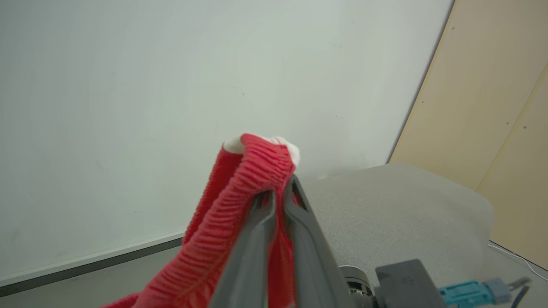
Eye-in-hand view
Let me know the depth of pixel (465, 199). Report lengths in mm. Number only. 783
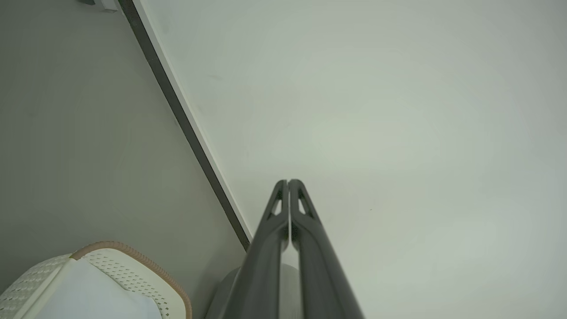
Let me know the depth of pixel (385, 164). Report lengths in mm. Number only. 745
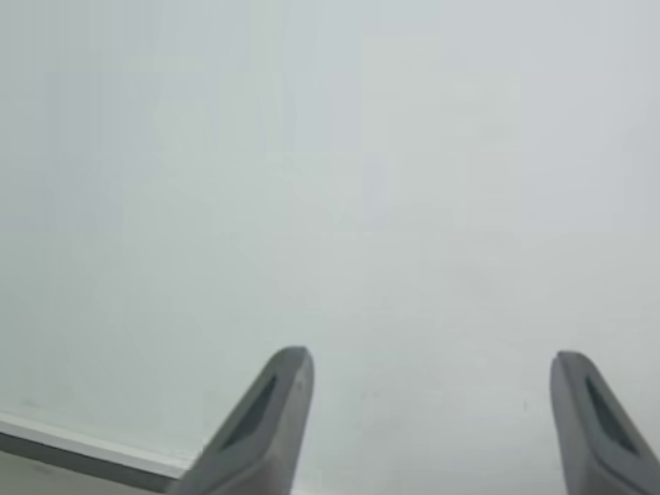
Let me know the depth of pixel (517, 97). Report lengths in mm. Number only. 575
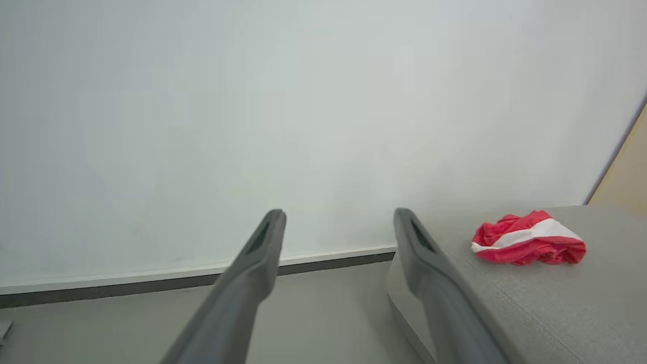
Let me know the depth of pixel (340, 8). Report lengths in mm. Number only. 597
